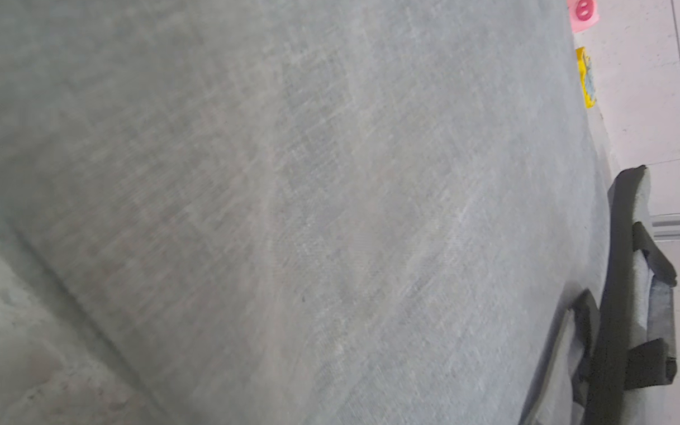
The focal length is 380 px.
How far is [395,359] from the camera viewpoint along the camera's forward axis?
13.6 cm

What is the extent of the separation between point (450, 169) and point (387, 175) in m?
0.046

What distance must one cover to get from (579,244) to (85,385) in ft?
1.329

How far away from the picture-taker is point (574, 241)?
368mm

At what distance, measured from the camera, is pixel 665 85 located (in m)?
0.570

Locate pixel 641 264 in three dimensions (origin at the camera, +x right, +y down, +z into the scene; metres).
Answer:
(0.280, 0.049, 0.416)

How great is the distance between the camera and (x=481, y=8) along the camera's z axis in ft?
0.685

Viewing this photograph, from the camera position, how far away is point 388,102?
140 mm

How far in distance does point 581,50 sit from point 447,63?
34.7 centimetres

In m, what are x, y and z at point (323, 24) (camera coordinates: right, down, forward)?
(-0.006, -0.052, 0.116)

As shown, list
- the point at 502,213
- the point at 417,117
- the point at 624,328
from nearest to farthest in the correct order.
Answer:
the point at 417,117 → the point at 502,213 → the point at 624,328

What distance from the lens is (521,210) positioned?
0.242m

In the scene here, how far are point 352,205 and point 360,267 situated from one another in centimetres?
1.9

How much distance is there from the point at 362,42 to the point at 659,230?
86.7 centimetres

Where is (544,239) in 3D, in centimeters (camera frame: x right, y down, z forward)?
(13.7, 1.9, 29.0)

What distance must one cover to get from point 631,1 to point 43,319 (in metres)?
0.602

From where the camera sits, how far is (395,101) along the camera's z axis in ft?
0.473

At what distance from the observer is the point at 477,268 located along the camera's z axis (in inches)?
7.45

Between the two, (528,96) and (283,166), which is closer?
(283,166)

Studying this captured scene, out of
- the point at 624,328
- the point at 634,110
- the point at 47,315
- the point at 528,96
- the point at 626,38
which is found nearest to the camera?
the point at 47,315

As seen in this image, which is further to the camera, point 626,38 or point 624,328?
point 626,38

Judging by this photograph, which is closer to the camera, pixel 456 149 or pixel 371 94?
pixel 371 94

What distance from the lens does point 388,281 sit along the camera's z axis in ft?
0.446
